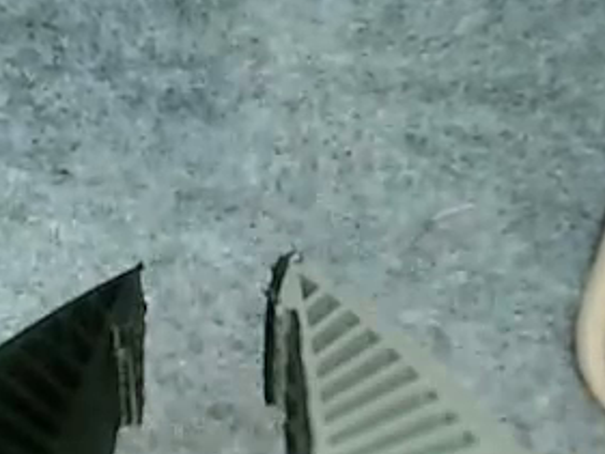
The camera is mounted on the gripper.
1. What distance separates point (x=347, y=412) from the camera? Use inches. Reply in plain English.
The range from the camera to point (x=347, y=412) is 4.1 in.
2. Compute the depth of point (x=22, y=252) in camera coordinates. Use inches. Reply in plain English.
The camera sees point (x=22, y=252) at a depth of 5.3 in.
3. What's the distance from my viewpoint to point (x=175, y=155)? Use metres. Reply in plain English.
Looking through the camera, point (x=175, y=155) is about 0.133 m away.
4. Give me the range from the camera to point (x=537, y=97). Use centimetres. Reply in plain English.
Relative to the camera, point (x=537, y=97) sits at a depth of 13.5 cm.
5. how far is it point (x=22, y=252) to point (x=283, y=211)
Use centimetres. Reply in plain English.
The Euclidean distance from point (x=22, y=252) to point (x=283, y=211) measures 3.8 cm.
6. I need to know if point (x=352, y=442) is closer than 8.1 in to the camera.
Yes.
